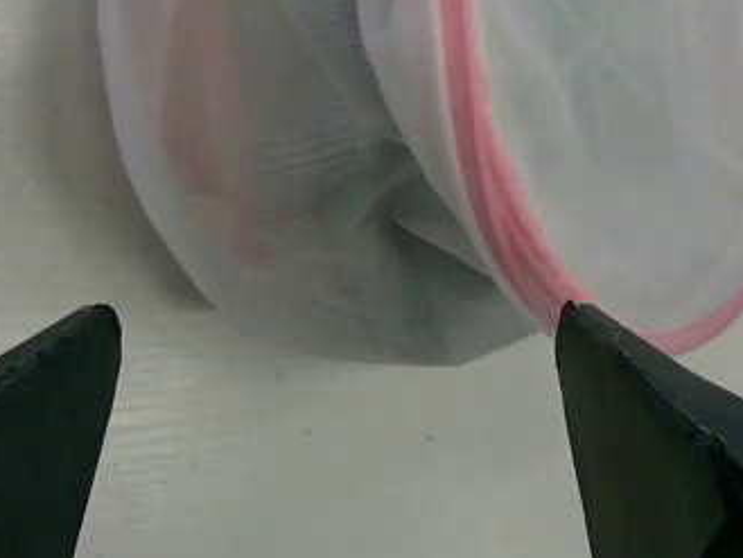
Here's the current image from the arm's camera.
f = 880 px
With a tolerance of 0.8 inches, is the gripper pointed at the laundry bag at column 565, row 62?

no

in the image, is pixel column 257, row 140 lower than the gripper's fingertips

no

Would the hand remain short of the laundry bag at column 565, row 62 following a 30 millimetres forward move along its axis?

yes

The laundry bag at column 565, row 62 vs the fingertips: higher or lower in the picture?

higher

